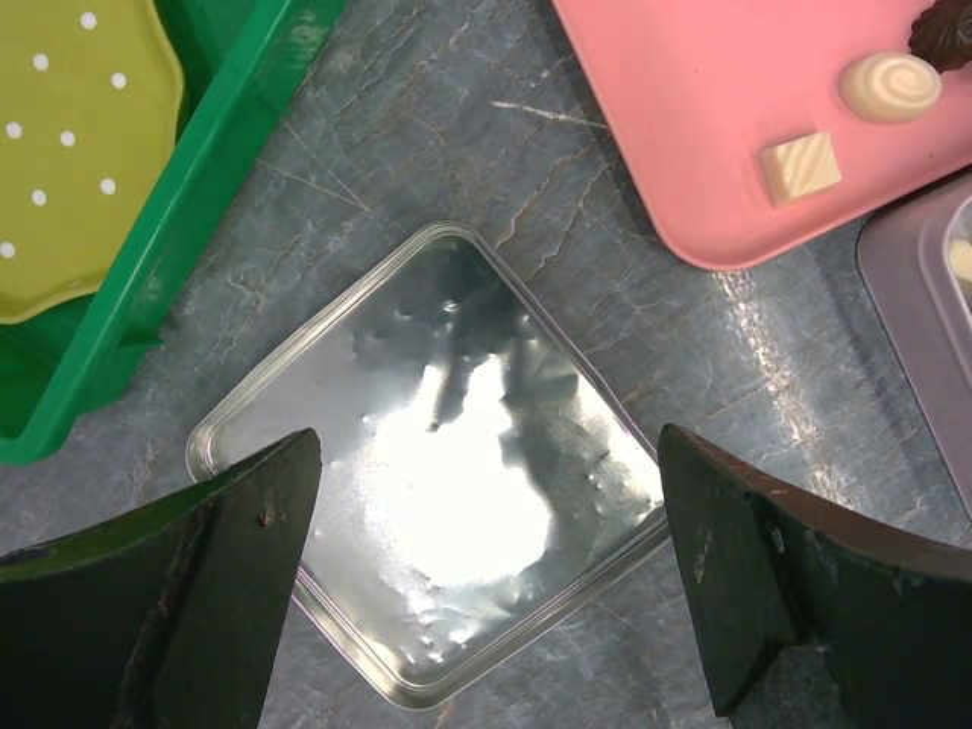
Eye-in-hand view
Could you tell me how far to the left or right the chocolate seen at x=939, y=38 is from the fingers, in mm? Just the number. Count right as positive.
185
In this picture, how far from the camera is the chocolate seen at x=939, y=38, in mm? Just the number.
243
